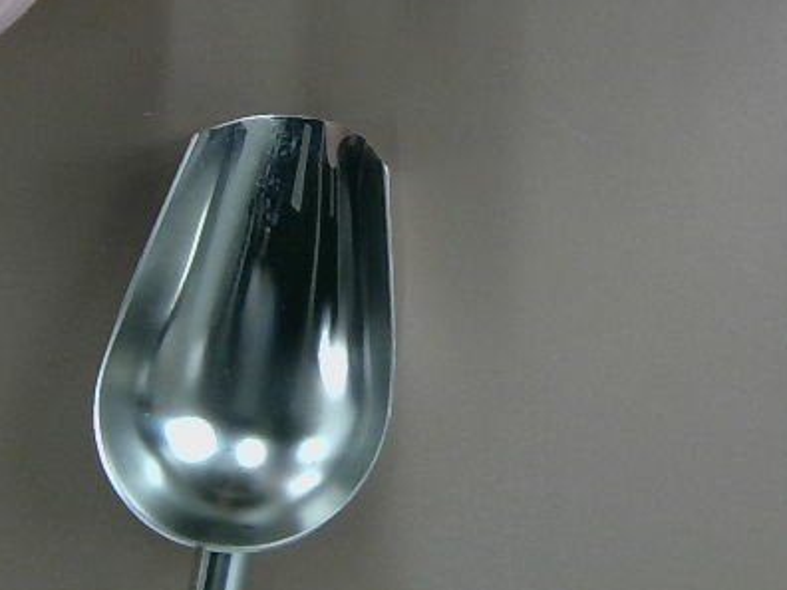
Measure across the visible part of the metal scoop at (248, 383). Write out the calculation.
Physical span ≈ 14.8 cm
Opposite edges: (192, 548), (336, 131)
Span in pixels = √((336 - 192)² + (548 - 131)²) = 441 px
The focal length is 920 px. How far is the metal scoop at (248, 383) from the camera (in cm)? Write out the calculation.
Distance = focal length · physical span / span in pixels = 920 · 14.8 / 441 = 30.9 cm
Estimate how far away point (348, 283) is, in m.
0.330
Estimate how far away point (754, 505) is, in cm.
35.6
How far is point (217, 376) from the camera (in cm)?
31.8
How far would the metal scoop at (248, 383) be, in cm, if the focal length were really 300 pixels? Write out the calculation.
Distance = focal length · physical span / span in pixels = 300 · 14.8 / 441 = 10.1 cm
